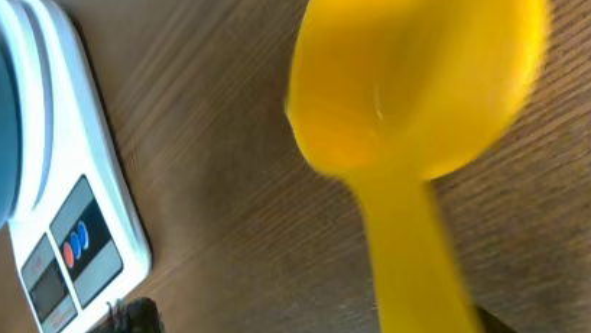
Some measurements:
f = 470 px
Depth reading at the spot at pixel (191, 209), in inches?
around 8.5in

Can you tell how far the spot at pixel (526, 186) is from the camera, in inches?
around 4.4in

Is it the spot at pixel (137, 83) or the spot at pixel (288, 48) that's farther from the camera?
the spot at pixel (137, 83)

